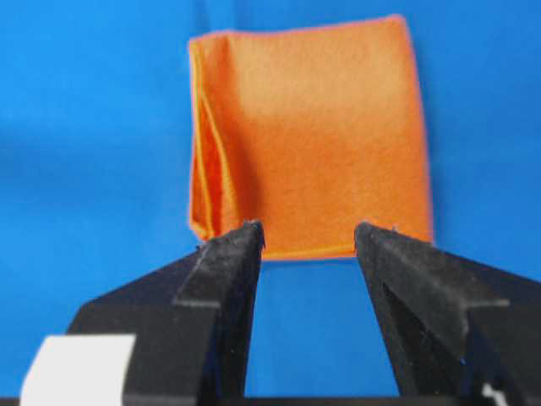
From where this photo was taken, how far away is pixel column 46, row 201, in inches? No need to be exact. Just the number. 14
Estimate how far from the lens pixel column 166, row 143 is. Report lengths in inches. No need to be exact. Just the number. 14
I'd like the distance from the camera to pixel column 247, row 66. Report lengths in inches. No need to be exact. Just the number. 14
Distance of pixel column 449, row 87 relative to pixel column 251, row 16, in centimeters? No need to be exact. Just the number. 14
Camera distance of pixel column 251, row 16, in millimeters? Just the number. 387
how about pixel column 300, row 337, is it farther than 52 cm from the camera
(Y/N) N.
